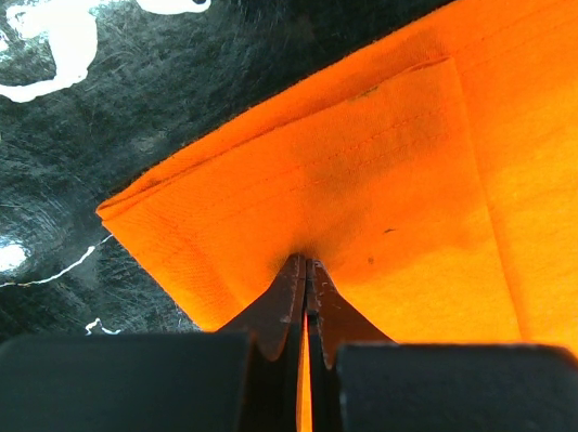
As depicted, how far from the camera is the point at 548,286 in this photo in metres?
0.158

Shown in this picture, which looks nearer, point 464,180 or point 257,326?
point 257,326

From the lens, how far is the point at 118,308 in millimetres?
154

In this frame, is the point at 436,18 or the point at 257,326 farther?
the point at 436,18

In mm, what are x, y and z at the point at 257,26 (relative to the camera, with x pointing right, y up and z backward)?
(-8, 51, -114)

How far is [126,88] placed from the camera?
0.119 meters

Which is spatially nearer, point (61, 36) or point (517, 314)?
point (61, 36)

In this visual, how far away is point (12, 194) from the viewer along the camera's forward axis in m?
0.131

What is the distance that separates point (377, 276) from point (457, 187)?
0.137ft

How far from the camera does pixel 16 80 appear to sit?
0.116 metres

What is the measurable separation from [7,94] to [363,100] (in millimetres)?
98

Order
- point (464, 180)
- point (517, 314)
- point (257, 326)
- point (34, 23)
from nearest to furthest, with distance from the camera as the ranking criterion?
point (257, 326), point (34, 23), point (464, 180), point (517, 314)

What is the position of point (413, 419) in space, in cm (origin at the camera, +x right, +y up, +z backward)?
(0.9, -1.5, -3.0)

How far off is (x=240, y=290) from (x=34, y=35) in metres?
0.096

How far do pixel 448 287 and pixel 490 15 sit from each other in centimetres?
9.3

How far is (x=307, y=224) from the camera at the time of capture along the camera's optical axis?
5.51 inches

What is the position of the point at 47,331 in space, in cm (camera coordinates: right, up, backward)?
(-8.8, -4.2, -15.7)

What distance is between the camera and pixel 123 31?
0.112 metres

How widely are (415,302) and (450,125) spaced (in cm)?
6.9

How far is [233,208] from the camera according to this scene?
0.445 ft

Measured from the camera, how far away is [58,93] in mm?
119

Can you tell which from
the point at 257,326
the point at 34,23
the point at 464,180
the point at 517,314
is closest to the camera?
the point at 257,326

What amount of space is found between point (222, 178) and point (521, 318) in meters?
0.131
